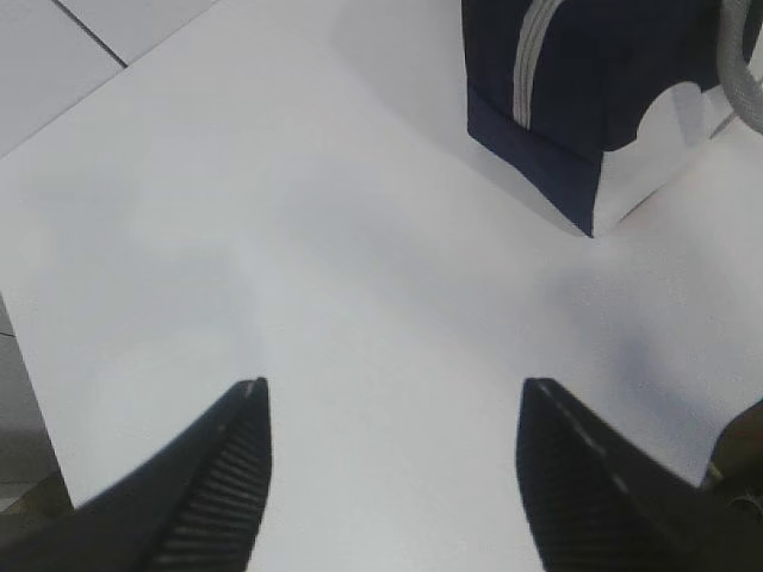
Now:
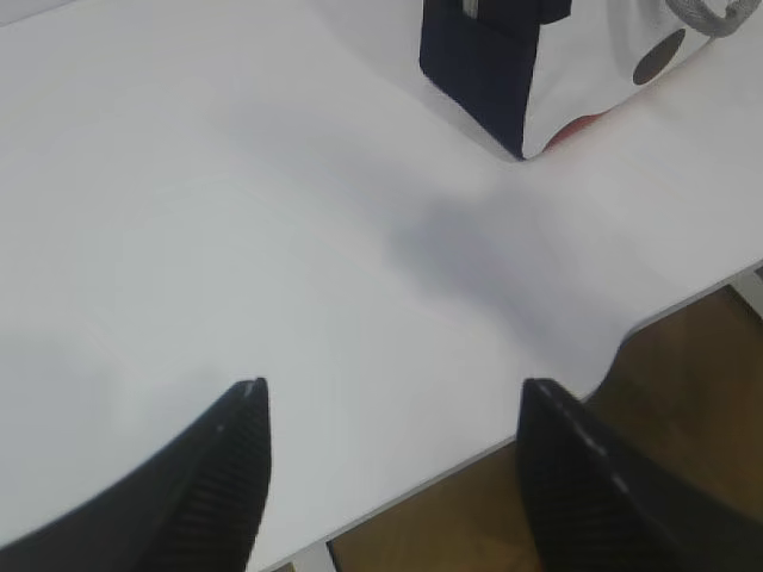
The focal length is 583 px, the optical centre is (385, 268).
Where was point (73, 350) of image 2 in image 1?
hidden
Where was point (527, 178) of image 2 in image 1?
[600, 255]
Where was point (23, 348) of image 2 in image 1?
hidden
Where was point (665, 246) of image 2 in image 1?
[762, 327]
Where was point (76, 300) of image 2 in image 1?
hidden
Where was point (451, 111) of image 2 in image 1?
[508, 176]
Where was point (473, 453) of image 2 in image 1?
out of view
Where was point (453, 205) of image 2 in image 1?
[524, 300]
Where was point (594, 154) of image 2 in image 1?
[674, 213]
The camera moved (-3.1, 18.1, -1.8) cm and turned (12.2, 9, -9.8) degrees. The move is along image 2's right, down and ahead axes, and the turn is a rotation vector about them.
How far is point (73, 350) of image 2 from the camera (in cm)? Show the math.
In image 1: hidden, so can't triangulate
Depth ≈ 39.5 cm
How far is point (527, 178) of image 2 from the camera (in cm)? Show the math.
In image 1: (600, 255)
Lens distortion: small
With the camera's turn undone = (600, 255) rotated by (-12.2, -9, 9.8) degrees = (493, 407)
Disparity in y = 407 - 178 = 229 px
Pixels from centre = 407 - 268 = 139 px
Depth = (focal length × move down - pixels from centre × move ahead) / disparity = (583 × 18.1 - 139 × (-1.8)) / 229 = (10552.3 - (-250.2)) / 229 = 10802.5 / 229 = 47.2 cm
